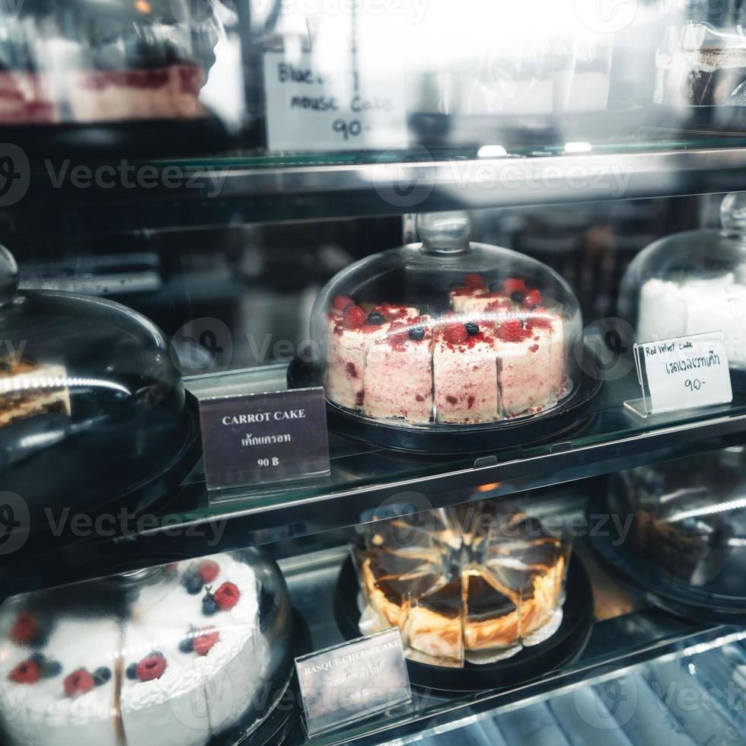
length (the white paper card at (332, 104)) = 11.0 cm
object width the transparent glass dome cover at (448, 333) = 26.1 cm
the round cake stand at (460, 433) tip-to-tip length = 27.7 cm
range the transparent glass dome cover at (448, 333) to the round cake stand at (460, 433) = 9.6 cm
